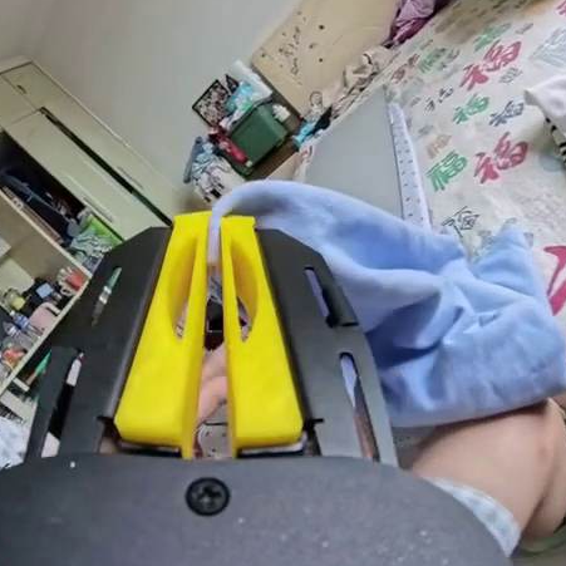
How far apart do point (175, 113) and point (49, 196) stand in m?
1.303

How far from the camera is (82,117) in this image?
8.967 ft

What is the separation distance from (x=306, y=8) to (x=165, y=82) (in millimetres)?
1323

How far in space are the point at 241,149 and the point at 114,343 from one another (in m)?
2.599

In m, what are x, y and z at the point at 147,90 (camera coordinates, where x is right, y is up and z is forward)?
(-1.137, 1.643, 2.580)

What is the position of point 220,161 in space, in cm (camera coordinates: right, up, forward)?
(-46.0, 90.9, 250.7)

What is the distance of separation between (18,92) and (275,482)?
145.34 inches

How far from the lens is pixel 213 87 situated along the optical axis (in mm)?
2463

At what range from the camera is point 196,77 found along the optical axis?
2440 millimetres

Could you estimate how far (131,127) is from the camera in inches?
111.84

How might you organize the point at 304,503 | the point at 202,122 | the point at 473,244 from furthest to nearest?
the point at 202,122 > the point at 473,244 > the point at 304,503

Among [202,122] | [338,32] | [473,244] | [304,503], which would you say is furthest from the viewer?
[202,122]

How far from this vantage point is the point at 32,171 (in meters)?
2.368

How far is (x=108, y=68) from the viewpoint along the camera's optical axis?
2472mm

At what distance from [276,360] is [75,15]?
11.728 feet

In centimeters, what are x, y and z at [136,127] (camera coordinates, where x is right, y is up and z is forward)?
(-133.6, 142.3, 284.2)

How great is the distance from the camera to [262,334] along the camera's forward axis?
0.080 m

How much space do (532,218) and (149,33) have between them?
296.1cm

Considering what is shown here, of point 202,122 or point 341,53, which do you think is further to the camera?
point 202,122

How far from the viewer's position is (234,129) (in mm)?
2369

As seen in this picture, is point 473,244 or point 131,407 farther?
point 473,244

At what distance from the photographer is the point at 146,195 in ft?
9.588

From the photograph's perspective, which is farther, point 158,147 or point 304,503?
point 158,147
